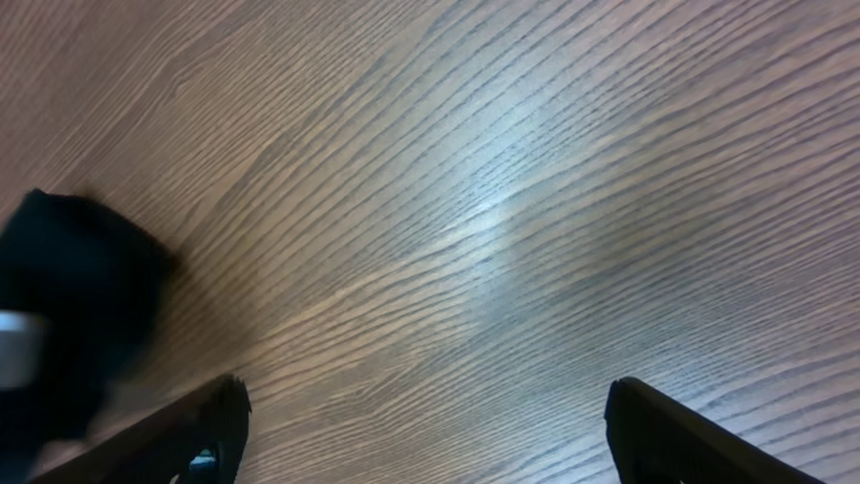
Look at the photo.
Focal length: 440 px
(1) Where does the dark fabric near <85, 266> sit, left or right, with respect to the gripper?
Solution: left
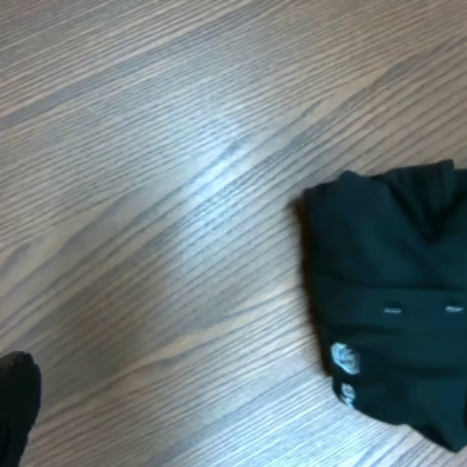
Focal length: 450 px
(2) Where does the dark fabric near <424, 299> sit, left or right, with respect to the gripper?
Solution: right
